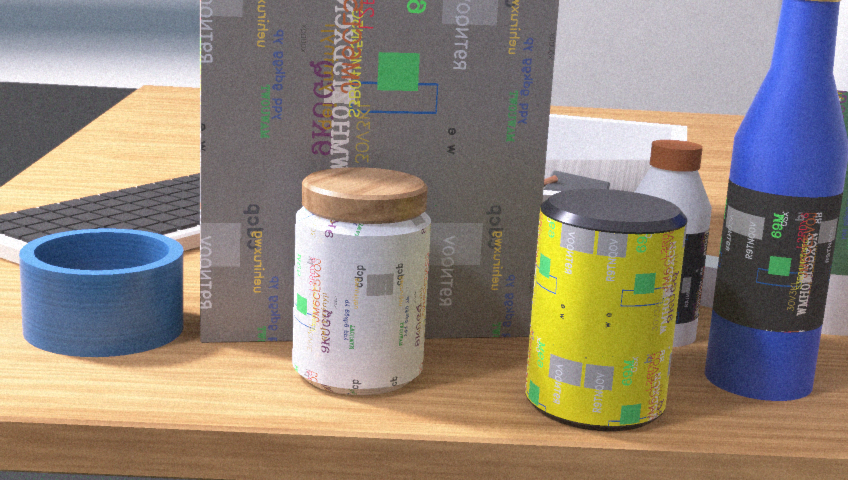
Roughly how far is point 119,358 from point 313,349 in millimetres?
117

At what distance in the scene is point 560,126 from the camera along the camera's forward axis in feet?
3.43

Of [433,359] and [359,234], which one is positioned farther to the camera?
[433,359]

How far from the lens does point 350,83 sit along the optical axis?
2.186 feet

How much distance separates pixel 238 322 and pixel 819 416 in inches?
12.82

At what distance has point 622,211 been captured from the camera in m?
0.59

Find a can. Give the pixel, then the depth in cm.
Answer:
(604,308), 58.5 cm

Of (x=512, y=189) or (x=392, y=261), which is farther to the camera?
(x=512, y=189)

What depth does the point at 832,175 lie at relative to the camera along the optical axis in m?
0.63

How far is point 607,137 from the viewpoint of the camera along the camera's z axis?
3.411ft

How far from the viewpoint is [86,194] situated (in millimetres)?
1001

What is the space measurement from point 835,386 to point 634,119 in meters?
0.84

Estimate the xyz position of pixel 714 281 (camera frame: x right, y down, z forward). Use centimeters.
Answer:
(19.3, 2.8, 79.9)

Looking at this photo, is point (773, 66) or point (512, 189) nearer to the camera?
point (773, 66)

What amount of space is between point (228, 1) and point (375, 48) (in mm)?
84

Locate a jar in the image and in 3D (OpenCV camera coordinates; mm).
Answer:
[361,280], at (-32, 21, 610)

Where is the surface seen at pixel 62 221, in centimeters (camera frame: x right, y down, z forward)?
(-25.9, -1.3, 85.9)

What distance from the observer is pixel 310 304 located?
62.4 centimetres

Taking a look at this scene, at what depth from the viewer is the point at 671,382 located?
0.67 meters
